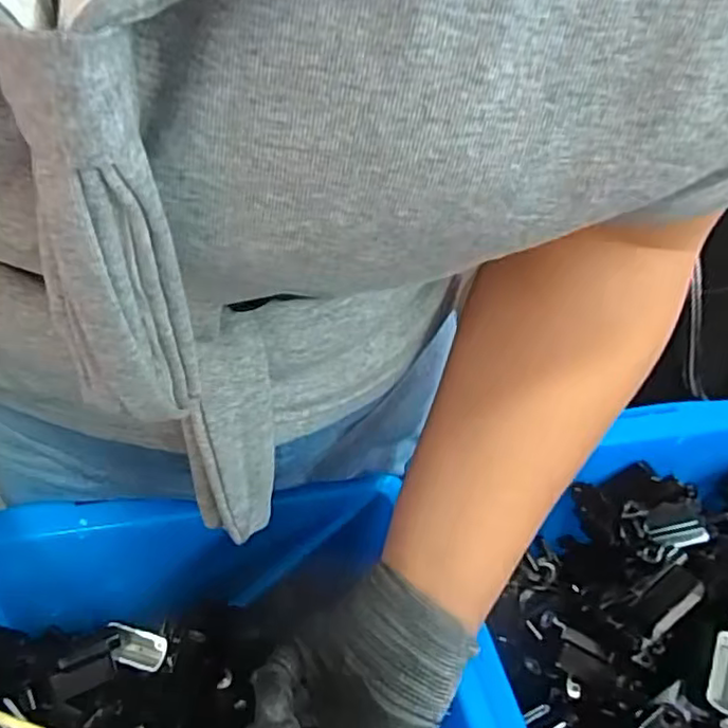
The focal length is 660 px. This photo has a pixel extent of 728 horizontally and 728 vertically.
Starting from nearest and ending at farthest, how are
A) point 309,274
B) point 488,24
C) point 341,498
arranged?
1. point 488,24
2. point 309,274
3. point 341,498

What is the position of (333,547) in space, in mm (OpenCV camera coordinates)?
(-28, 149, 518)

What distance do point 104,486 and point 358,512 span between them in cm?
18.4

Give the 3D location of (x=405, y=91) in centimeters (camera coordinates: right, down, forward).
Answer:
(0.6, -5.2, 13.6)

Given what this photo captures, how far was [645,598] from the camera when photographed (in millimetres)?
493

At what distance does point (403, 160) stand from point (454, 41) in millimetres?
23

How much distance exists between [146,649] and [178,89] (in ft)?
1.590

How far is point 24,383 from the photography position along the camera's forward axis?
281 mm

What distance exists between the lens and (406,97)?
5.39 inches

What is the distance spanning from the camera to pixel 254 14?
128 millimetres

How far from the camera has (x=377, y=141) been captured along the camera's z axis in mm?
141

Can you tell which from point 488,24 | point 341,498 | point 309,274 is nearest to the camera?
point 488,24

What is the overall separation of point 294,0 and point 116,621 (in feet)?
1.635

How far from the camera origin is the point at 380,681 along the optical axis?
334 millimetres

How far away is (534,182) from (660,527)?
448mm

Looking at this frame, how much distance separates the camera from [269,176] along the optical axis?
0.477ft

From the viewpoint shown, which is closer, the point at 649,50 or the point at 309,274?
the point at 649,50

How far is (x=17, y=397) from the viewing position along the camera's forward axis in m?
0.297

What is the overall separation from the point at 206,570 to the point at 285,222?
39.6 centimetres

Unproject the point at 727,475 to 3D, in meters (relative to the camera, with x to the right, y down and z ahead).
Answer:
(0.301, 0.100, 0.608)

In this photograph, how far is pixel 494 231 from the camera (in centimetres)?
16.4

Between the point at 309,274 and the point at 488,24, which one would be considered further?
the point at 309,274
